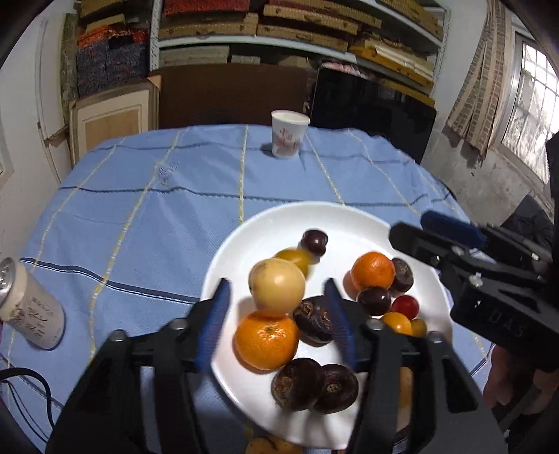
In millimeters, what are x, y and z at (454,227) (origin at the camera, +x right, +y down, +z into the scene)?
(136, -2, 122)

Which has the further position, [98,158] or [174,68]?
[174,68]

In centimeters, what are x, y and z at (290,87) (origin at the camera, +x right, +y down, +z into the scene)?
(7.7, -80.0, 101.0)

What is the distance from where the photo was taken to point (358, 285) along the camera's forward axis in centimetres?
18.9

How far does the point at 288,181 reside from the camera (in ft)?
1.159

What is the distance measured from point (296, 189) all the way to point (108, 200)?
0.306 m

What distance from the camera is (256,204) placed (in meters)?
0.299

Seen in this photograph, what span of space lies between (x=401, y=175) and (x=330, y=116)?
2.769ft

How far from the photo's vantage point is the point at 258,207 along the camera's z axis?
29.5 cm

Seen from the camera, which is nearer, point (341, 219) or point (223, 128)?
point (341, 219)

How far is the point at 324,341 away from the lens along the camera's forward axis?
15.8 cm

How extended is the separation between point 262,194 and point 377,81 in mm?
1432

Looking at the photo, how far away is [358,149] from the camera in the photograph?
0.494 m

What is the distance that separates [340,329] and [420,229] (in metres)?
0.074

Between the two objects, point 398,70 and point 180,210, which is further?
point 398,70

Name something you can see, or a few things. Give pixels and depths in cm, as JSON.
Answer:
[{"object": "white plate", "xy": [353, 223], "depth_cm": 25.6}, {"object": "paper cup", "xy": [289, 134], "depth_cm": 36.2}, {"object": "pale yellow round fruit", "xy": [277, 286], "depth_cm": 12.0}]

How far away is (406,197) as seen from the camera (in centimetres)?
38.0

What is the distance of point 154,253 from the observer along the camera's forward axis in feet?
0.699
